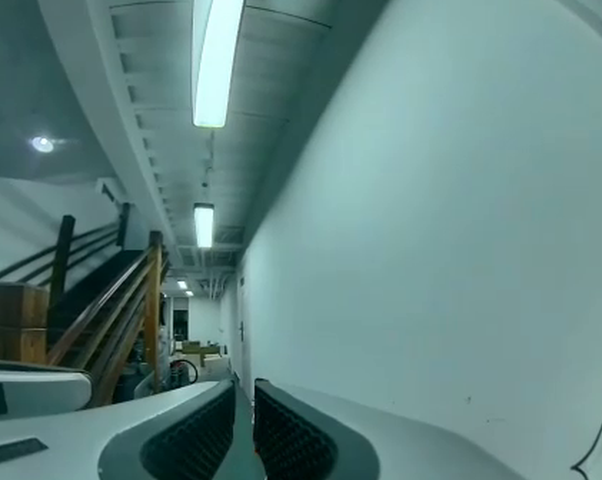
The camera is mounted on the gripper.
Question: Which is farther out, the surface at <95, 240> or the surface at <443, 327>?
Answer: the surface at <95, 240>

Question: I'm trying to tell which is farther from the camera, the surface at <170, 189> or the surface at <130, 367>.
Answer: the surface at <170, 189>

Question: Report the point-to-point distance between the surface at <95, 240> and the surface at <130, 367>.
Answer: roughly 2.56 m

